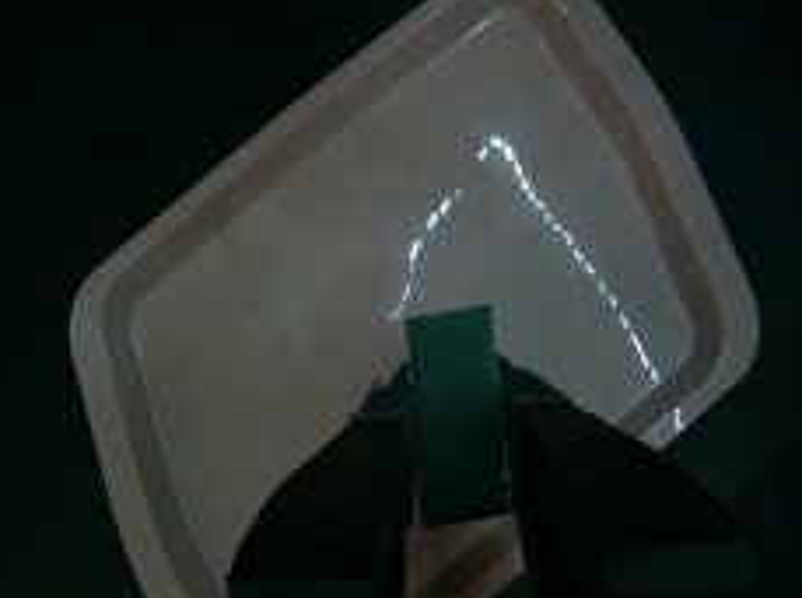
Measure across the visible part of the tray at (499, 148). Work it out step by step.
Actual size ≈ 21.7 cm
Edge pixels: (107, 482), (679, 136)
Apparent size = √((679 − 107)² + (482 − 136)²) = 669 px
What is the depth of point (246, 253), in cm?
20.5
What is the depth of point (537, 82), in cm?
20.8
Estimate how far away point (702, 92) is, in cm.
20.5
